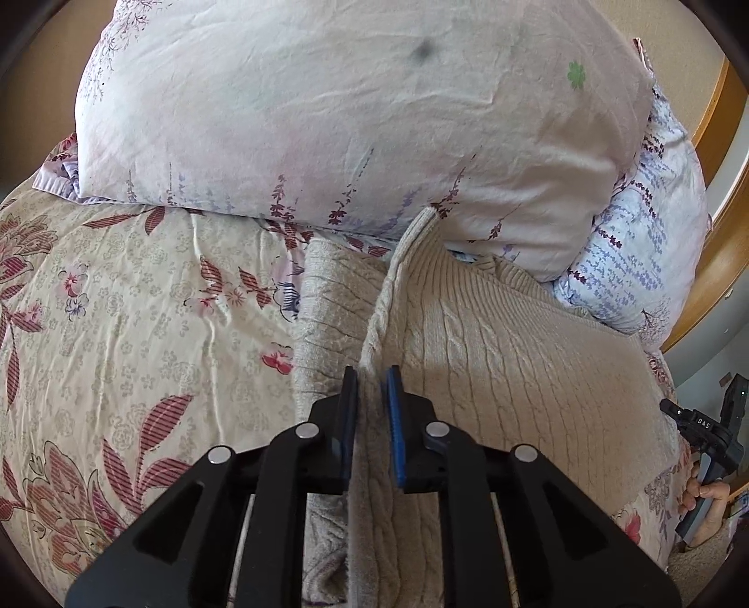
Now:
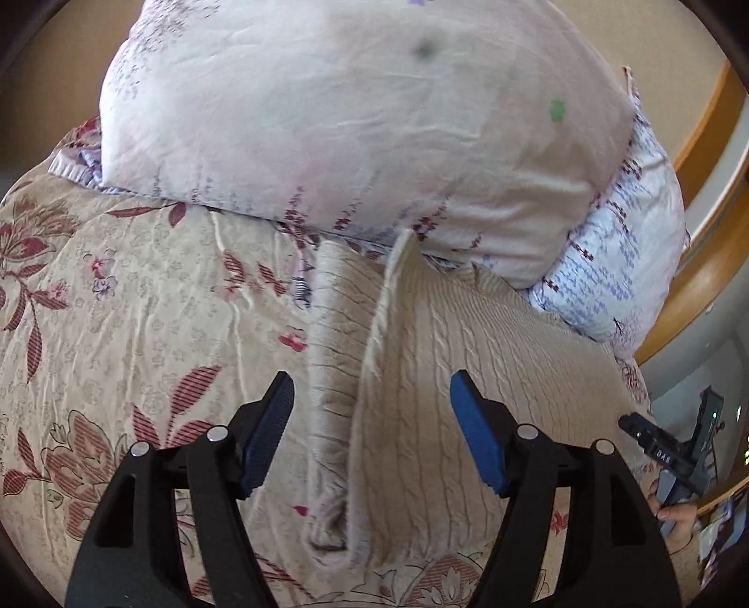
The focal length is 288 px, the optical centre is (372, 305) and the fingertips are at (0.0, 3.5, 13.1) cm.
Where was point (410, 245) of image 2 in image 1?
[427, 227]
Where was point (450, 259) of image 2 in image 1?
[466, 252]
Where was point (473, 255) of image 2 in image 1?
[492, 246]
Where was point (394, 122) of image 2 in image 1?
[387, 89]
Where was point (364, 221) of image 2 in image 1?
[362, 212]
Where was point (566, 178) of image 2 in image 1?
[590, 154]
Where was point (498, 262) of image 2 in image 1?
[520, 253]
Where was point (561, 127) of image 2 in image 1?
[582, 95]
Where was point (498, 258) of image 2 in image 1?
[521, 249]
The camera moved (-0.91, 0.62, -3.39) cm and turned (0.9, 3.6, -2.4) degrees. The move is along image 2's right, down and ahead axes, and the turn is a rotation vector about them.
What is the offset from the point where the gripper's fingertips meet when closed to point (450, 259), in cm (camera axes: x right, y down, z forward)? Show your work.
Match in image 1: (466, 252)
Lens distortion: small
Corrected for the turn = (466, 252) rotated by (-0.9, -3.6, 2.4) degrees = (448, 261)
Disparity in x = 448 - 450 = -2 px, too small to triangulate
Depth by eye ≈ 27.7 cm
Right of the camera ≈ 7.7 cm
Down from the camera ≈ -4.6 cm
Offset = (right, down, depth) - fingertips = (7.7, -4.6, 27.7) - (0.0, 3.5, 13.1) = (7.7, -8.1, 14.6) cm
Is that point where the fingertips would close? no
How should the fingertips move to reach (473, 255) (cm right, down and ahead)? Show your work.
Match in image 1: (492, 246)
Lens distortion: small
Corrected for the turn = (492, 246) rotated by (-0.9, -3.6, 2.4) degrees = (473, 257)
Disparity in y = 257 - 255 = 2 px, too small to triangulate
Depth by eye ≈ 26.7 cm
Right of the camera ≈ 9.8 cm
Down from the camera ≈ -4.9 cm
Offset = (right, down, depth) - fingertips = (9.8, -4.9, 26.7) - (0.0, 3.5, 13.1) = (9.8, -8.4, 13.6) cm
Is that point where the fingertips would close? no
